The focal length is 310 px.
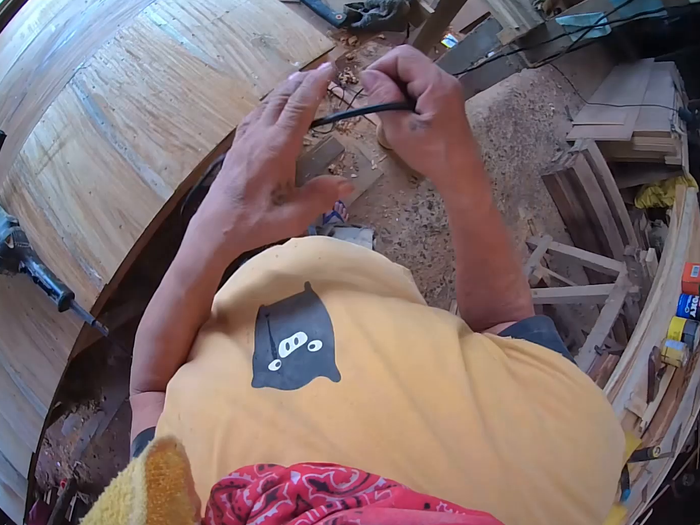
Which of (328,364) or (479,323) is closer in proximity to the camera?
(328,364)

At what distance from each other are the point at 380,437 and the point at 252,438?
78mm

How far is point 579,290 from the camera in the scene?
1.13 metres

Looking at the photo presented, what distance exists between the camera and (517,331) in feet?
0.90

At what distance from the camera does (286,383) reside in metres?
0.20

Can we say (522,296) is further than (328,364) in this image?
Yes

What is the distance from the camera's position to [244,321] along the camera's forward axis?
0.28 metres

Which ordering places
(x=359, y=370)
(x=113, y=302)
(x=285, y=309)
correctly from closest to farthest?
(x=359, y=370) → (x=285, y=309) → (x=113, y=302)

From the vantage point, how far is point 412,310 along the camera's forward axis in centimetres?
24.5

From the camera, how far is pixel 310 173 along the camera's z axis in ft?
4.36

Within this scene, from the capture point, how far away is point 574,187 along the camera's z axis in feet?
4.56

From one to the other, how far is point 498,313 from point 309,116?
0.913 ft

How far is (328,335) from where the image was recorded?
0.745 feet

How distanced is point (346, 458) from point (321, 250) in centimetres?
25.2

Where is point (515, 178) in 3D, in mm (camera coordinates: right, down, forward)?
(927, -483, 1537)

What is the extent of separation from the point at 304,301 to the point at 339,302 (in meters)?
0.04

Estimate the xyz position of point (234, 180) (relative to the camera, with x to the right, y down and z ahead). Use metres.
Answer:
(-0.088, -0.063, 0.221)

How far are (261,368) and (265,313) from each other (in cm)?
6.5

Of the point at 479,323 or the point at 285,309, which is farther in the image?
the point at 479,323

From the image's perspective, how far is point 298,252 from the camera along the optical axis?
1.184 ft

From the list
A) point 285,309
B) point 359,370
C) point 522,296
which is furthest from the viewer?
point 522,296

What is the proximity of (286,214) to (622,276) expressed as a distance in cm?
124.6

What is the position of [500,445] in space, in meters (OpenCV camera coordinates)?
(0.084, 0.104, 0.139)
